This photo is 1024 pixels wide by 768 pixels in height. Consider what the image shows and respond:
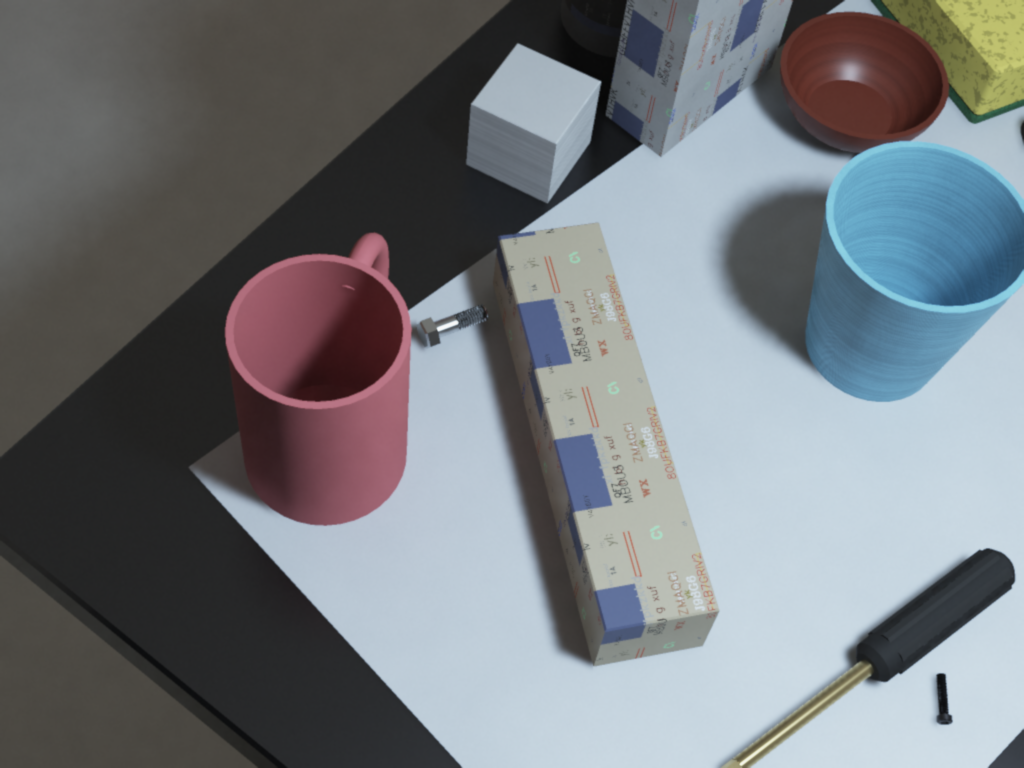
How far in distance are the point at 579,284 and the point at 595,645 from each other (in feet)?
0.519

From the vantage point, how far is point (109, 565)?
2.074 feet

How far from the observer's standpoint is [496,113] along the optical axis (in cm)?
71.3

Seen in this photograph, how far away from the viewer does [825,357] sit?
69.0 cm

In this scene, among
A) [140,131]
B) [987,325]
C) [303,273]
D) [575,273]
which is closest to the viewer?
[303,273]

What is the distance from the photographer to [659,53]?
0.714m

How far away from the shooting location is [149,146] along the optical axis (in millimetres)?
1730

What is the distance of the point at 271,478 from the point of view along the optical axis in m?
0.624

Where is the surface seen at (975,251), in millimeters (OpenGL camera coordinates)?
(201, 58, -677)

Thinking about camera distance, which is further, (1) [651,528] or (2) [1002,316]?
(2) [1002,316]

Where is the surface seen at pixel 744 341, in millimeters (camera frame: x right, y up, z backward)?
(106, 19, -711)

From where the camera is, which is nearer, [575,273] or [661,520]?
[661,520]

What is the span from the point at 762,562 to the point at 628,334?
0.111 meters

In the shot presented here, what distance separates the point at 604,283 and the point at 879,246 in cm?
13.1

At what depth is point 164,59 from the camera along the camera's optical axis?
179.8 centimetres

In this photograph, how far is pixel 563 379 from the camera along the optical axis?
2.126 ft

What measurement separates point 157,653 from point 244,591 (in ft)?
0.138
